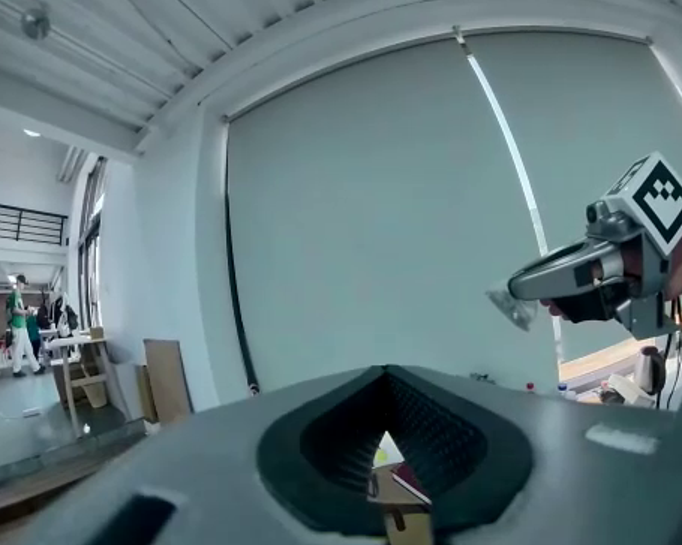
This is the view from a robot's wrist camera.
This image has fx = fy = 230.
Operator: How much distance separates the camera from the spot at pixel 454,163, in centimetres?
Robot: approx. 90.8 cm
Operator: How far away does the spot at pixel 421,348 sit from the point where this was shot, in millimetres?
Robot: approx. 1000 mm
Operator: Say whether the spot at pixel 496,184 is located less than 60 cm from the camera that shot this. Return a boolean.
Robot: false
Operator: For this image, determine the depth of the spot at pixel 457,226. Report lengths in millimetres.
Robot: approx. 919 mm
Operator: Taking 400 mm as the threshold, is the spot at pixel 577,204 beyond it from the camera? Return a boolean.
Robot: true
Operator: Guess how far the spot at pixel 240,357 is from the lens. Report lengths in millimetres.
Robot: approx. 1422 mm
